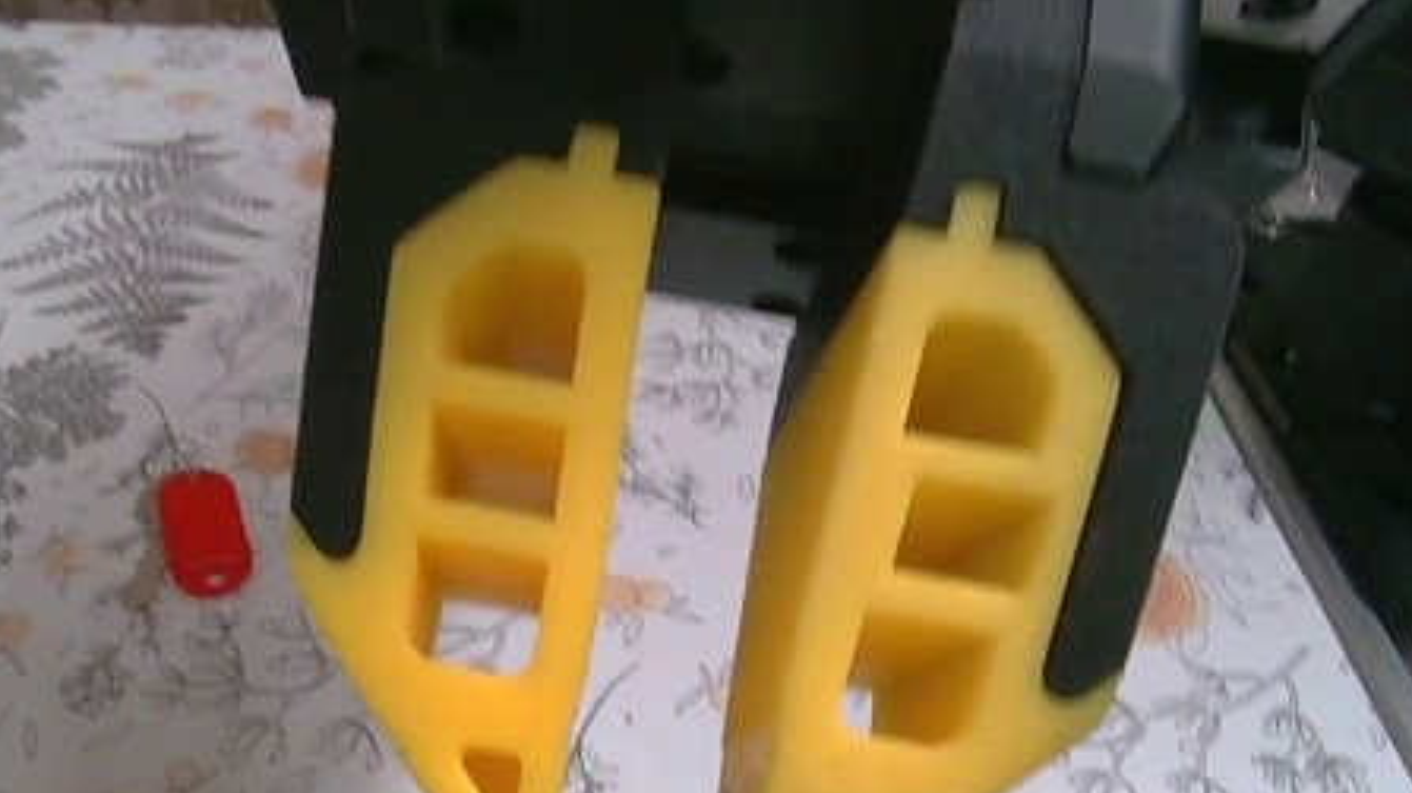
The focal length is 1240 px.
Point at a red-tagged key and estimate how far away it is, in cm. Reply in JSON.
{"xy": [200, 535], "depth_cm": 33.9}
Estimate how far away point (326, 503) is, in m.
0.10
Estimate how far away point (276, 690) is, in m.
0.31
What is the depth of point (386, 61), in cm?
12.1
